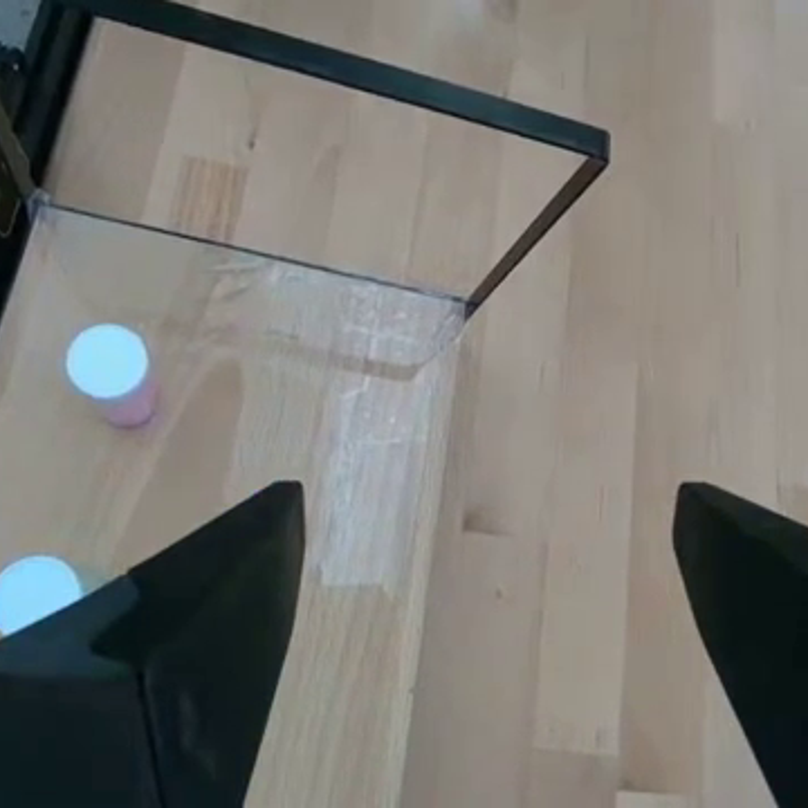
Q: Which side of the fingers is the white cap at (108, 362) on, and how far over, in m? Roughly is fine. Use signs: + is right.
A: -0.11
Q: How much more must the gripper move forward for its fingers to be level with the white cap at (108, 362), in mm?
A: 140
